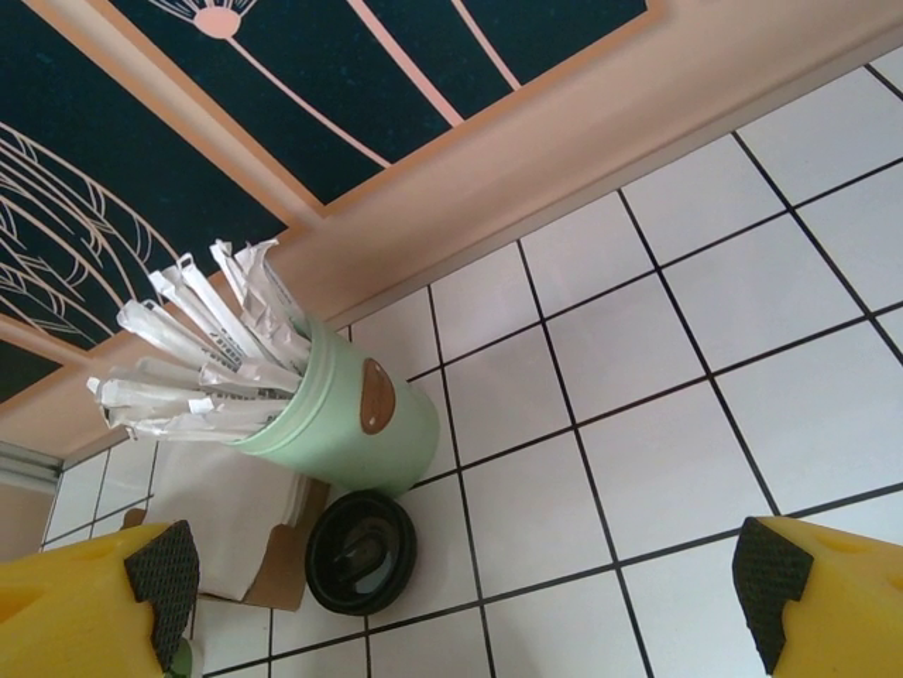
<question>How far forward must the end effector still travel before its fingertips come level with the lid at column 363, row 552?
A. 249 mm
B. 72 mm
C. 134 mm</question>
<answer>A</answer>
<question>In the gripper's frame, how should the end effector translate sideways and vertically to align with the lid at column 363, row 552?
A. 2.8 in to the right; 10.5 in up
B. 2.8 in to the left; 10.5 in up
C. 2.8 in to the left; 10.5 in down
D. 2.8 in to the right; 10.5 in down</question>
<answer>C</answer>
